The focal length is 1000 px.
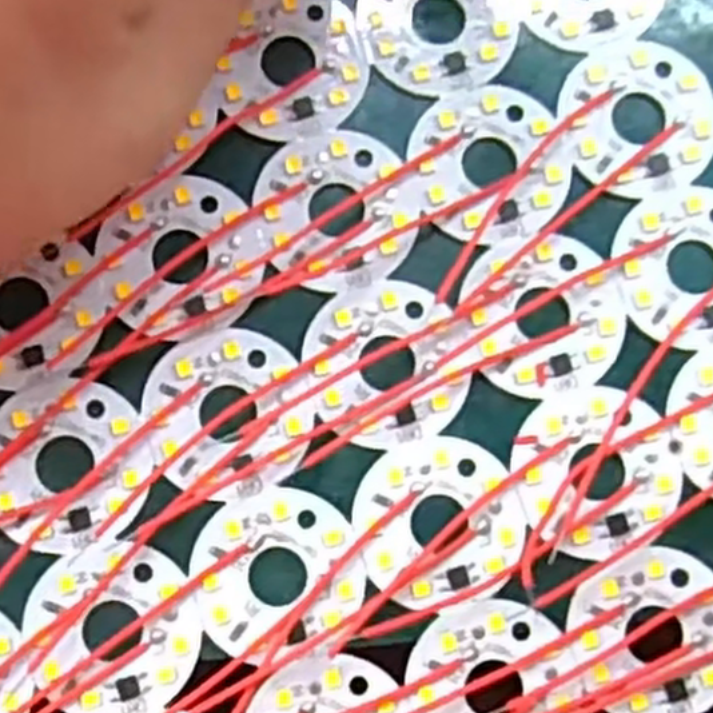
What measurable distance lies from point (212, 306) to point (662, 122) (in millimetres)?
95

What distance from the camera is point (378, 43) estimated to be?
0.640 feet

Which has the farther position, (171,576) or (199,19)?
(171,576)

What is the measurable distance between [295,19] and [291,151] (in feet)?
0.09

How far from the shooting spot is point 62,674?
0.580 ft

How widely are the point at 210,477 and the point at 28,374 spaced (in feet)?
0.13

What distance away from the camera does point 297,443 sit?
0.18 metres

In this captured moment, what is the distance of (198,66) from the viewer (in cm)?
16.0

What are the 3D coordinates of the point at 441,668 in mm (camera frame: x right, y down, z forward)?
(15, 56, 181)

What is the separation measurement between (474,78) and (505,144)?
14 millimetres

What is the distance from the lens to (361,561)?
182 millimetres

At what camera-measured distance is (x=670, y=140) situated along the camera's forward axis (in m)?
0.20

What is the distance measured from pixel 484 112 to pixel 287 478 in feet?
0.26

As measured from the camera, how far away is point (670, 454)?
0.19m

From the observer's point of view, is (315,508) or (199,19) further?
(315,508)

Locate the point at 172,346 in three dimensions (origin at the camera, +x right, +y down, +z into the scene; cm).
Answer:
(-3.4, -0.2, 18.5)

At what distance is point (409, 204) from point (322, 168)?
18mm

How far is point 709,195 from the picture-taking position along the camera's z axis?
0.19 meters

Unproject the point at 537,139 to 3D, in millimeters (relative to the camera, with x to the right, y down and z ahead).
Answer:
(35, -42, 194)

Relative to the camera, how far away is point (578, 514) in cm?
18.5

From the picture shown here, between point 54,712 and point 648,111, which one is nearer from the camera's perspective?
point 54,712
